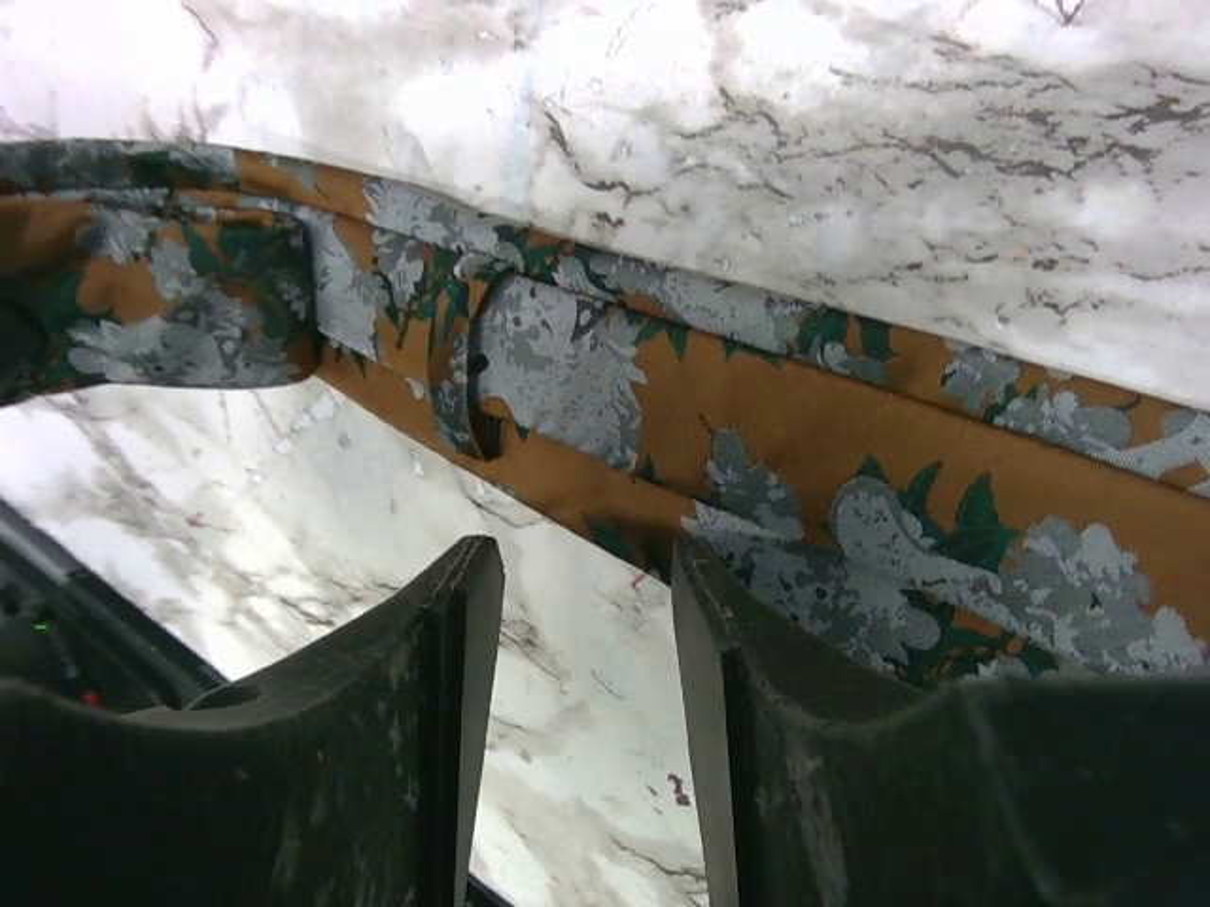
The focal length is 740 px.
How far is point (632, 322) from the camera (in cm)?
15.3
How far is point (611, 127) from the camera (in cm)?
14.7
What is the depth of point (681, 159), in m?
0.141
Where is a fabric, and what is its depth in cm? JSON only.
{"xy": [955, 511], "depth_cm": 12.7}
